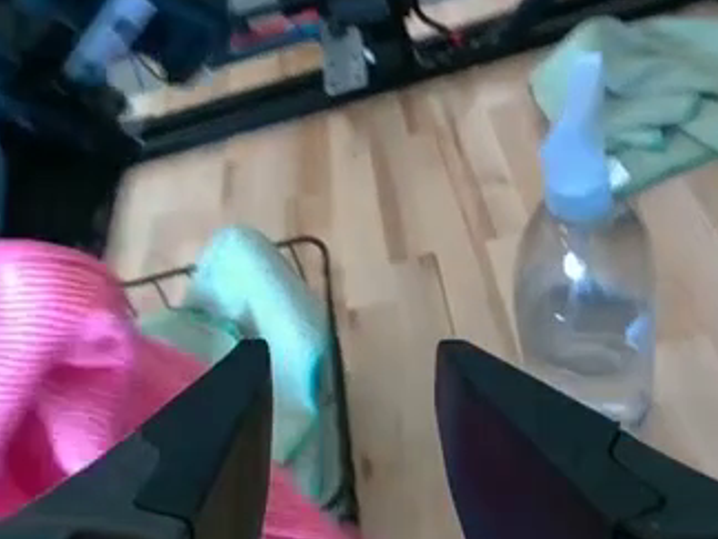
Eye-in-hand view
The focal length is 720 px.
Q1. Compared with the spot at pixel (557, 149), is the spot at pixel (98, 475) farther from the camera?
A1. nope

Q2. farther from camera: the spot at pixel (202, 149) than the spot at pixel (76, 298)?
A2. yep

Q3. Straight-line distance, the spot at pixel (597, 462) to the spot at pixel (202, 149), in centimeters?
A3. Roughly 86.8 centimetres in a straight line.

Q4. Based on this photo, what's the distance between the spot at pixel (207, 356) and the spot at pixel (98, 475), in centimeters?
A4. ~45.5 centimetres

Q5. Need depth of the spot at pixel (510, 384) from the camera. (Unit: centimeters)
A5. Looks like 9.0 centimetres.

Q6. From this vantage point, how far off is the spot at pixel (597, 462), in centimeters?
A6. I'd estimate 7.0 centimetres.

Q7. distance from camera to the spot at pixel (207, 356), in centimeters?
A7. Roughly 50.8 centimetres from the viewpoint.

